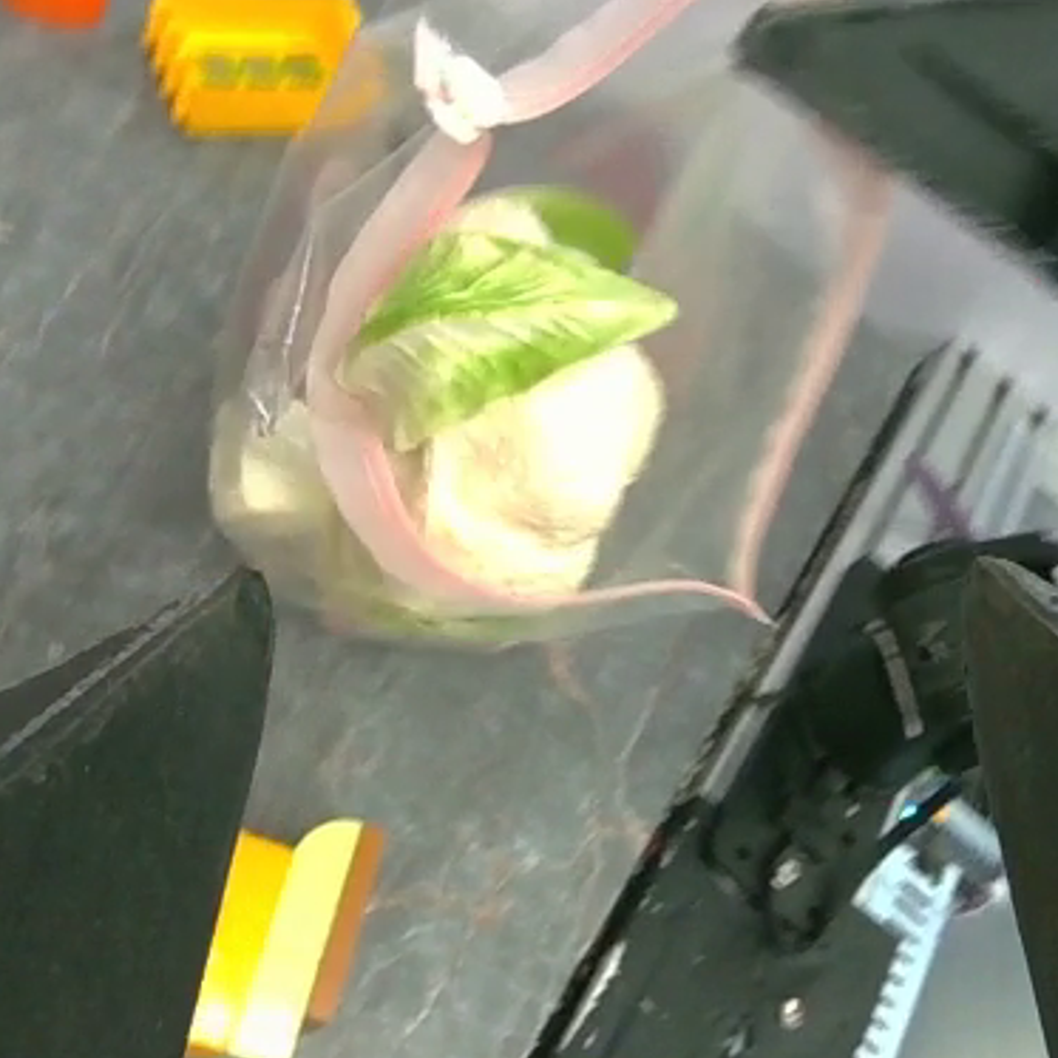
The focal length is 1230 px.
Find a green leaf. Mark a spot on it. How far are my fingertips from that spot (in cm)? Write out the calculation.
Where the fingertips would meet: at (613, 594), depth ≈ 14.9 cm
Green leaf: at (497, 310), depth ≈ 26.5 cm
Ahead = object depth - fingertip depth = 26.5 - 14.9 = 11.6 cm
Right of the fingertips ≈ -2.6 cm
Down from the fingertips ≈ -4.7 cm
Distance = √(ahead² + right² + down²) = √(11.6² + (-2.6)² + (-4.7)²) = 12.8 cm
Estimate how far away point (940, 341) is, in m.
0.786
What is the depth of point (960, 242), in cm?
75.0
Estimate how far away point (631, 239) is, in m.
0.296
